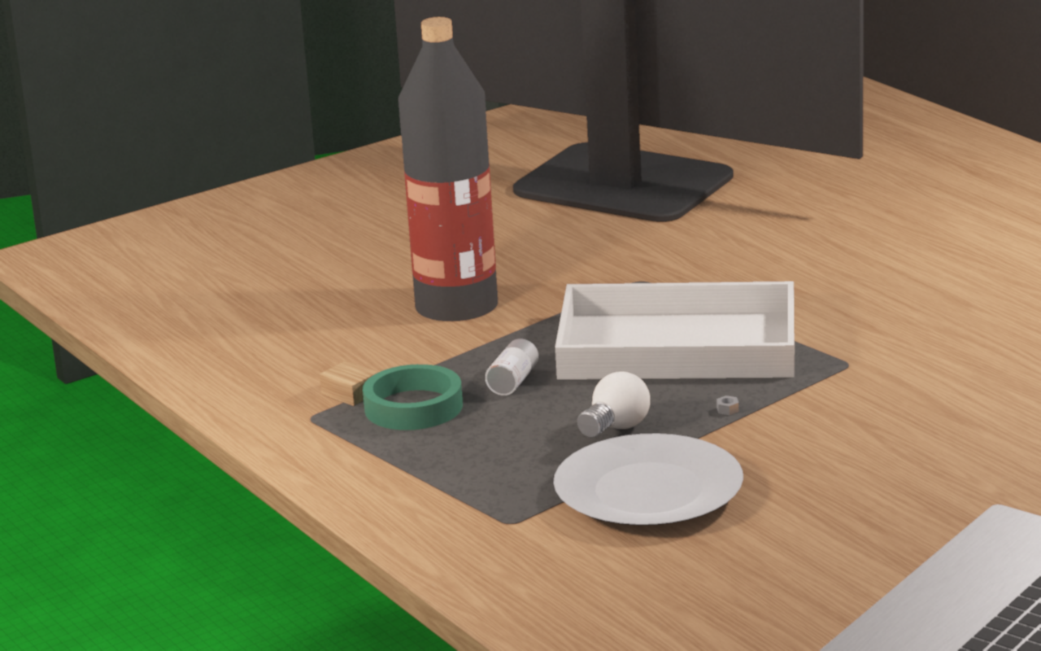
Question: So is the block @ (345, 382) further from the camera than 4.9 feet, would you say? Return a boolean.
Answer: True

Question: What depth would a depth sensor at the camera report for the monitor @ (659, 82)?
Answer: Approx. 9.6 feet

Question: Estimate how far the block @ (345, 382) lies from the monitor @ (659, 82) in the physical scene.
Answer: Approx. 2.0 feet

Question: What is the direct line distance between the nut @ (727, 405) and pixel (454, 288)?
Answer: Approx. 1.2 feet

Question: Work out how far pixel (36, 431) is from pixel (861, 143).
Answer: Approx. 5.7 feet

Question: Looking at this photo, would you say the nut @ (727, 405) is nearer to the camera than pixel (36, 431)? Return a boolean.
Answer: True

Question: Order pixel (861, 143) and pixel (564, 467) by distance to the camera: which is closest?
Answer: Pixel (564, 467)

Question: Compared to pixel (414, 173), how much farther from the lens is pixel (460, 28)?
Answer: Approx. 1.3 feet

